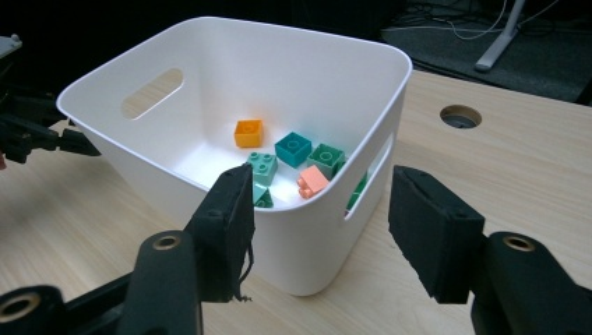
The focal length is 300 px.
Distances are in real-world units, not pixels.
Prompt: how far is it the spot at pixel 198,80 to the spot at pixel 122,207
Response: Roughly 17.8 centimetres.

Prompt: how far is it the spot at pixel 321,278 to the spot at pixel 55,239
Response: Roughly 31.0 centimetres.

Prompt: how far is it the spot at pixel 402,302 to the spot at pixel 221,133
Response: Roughly 29.5 centimetres.

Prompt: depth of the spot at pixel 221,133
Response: Approximately 41.2 centimetres.

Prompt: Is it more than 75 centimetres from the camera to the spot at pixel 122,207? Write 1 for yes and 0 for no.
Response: 0

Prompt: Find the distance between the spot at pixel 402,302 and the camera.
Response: Close to 25.0 centimetres.

